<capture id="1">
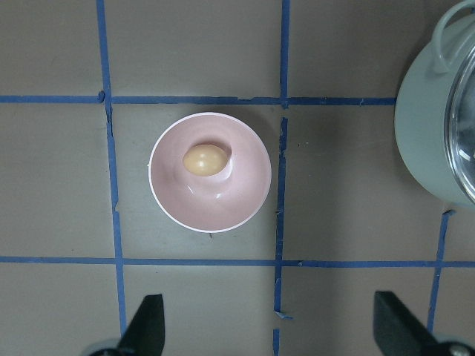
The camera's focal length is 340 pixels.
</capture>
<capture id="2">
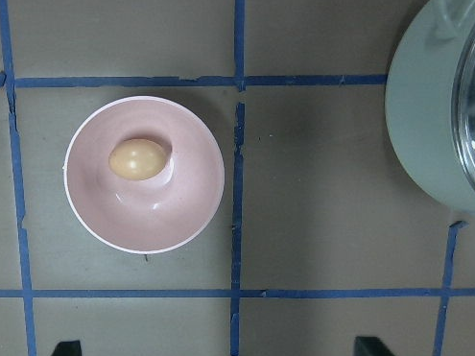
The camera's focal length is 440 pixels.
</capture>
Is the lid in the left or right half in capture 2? right
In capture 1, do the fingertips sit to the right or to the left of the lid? left
